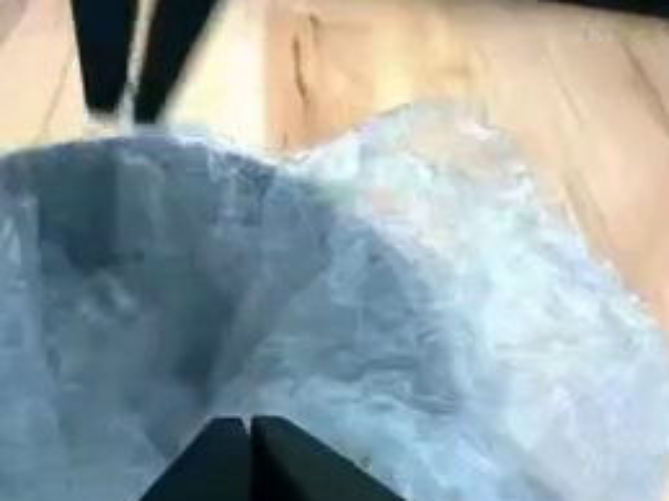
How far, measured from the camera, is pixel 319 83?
38.1 cm

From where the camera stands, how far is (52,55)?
13.78 inches

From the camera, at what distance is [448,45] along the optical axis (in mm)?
433

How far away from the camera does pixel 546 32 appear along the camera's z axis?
467mm

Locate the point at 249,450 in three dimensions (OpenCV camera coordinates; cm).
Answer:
(-1.0, 2.3, 9.3)

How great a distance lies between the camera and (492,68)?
42.4cm

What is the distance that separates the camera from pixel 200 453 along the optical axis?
90 millimetres

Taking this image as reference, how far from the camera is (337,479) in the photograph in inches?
3.34

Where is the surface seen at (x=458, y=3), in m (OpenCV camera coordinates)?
(0.062, -0.130, 0.473)

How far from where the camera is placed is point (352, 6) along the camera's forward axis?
0.448 metres

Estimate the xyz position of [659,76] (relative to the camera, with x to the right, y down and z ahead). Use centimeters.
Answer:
(15.3, -8.3, 44.8)

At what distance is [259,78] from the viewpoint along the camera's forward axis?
377 mm
